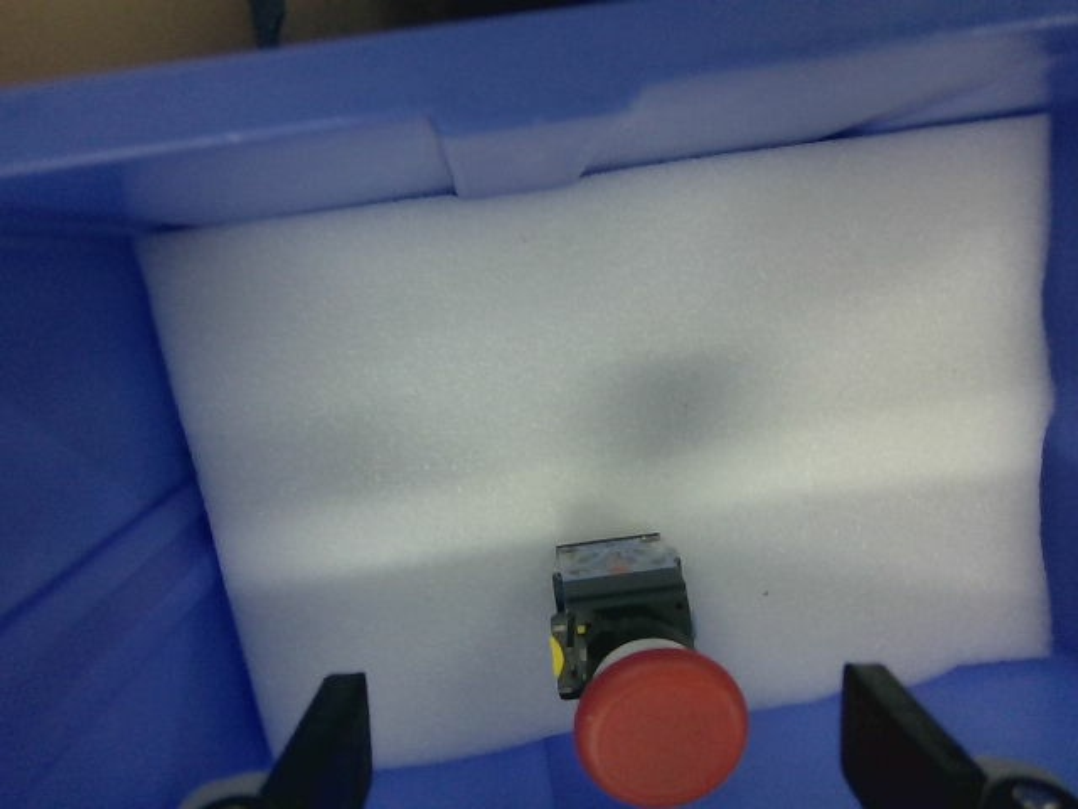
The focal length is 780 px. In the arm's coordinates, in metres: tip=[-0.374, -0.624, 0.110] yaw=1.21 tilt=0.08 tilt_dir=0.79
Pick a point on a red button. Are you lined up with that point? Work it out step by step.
Red button: at (661, 732)
Where the gripper would land: (575, 601)
Offset right in the image: about 0.014 m
Offset up in the image: about -0.015 m
Image right, in the arm's axes = (cos(yaw), sin(yaw)) = (cos(1.21), sin(1.21)) = (0.353, 0.936)
Image up, in the arm's axes = (-sin(yaw), cos(yaw)) = (-0.936, 0.353)
Move = offset right * image right + offset up * image up = 0.014 * (0.353, 0.936) + (-0.015) * (-0.936, 0.353) = (0.019, 0.008) m
Goal = tip + move = (-0.374, -0.624) + (0.019, 0.008) = (-0.355, -0.616) m
Distance to move = sqrt(0.019^2 + 0.008^2) = 0.021 m
Lined up (within 0.02 m)? 0.021 >= 0.02, so no
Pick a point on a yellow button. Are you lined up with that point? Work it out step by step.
Yellow button: at (556, 648)
Where the gripper would land: (575, 601)
Offset right in the image: about -0.005 m
Offset up in the image: about -0.012 m
Image right, in the arm's axes = (cos(yaw), sin(yaw)) = (cos(1.21), sin(1.21)) = (0.353, 0.936)
Image up, in the arm's axes = (-sin(yaw), cos(yaw)) = (-0.936, 0.353)
Move = offset right * image right + offset up * image up = -0.005 * (0.353, 0.936) + (-0.012) * (-0.936, 0.353) = (0.009, -0.009) m
Goal = tip + move = (-0.374, -0.624) + (0.009, -0.009) = (-0.365, -0.633) m
Distance to move = sqrt(0.009^2 + (-0.009)^2) = 0.013 m
Lined up (within 0.02 m)? 0.013 < 0.02, so yes
